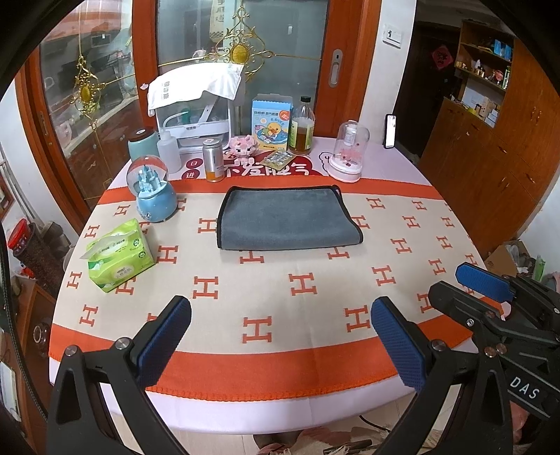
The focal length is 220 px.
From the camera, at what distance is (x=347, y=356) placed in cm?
29.8

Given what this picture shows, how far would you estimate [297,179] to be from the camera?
23.04 inches

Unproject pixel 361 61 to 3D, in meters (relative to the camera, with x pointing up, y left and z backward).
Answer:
(0.654, -0.308, -0.554)

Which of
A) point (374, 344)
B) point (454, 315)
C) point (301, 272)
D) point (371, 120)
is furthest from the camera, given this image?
point (371, 120)

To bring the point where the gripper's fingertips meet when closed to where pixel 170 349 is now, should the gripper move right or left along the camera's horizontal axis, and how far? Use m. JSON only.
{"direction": "left", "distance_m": 0.050}

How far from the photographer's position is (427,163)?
1.86 metres

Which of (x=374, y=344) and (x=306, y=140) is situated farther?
(x=306, y=140)

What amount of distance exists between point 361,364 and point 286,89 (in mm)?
868

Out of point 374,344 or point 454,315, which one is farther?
point 374,344

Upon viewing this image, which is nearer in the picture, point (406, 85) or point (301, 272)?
point (301, 272)

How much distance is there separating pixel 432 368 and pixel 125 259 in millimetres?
424

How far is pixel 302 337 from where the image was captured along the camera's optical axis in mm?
318

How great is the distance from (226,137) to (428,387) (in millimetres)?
739

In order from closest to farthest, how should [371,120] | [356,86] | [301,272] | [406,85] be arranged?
[301,272]
[356,86]
[371,120]
[406,85]

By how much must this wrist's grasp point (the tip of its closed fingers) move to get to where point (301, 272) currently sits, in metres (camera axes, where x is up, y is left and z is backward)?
(-0.031, -0.043, -0.267)

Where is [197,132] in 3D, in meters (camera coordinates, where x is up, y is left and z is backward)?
(0.328, 0.255, -0.587)

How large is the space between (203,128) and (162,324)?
0.65 m

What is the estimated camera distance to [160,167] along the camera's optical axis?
389mm

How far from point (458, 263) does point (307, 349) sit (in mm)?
473

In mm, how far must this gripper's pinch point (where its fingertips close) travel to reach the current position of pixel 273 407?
240

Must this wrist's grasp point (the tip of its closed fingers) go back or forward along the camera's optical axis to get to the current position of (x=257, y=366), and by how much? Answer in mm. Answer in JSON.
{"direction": "forward", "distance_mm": 153}

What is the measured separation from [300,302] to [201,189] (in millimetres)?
382

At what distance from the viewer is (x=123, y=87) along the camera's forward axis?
4.324 feet

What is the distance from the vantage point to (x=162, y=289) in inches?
13.73

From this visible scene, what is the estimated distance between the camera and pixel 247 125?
79.4 cm

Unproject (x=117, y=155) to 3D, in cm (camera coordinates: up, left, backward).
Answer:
(42.9, 84.2, -83.2)

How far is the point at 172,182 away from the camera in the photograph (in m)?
0.55
